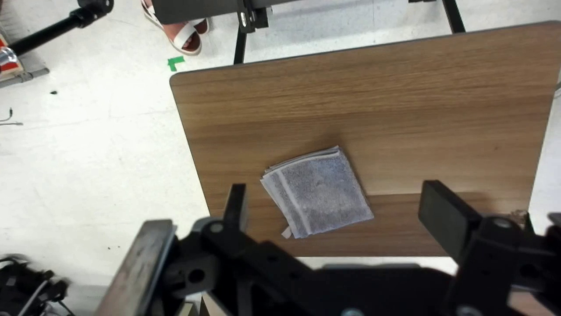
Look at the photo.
The towel at (322, 193) and the brown table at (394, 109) are 7.8 in apart.
The distance from the camera to the brown table comes out to 21.5 in.
The width across the towel works out to 6.5 in.
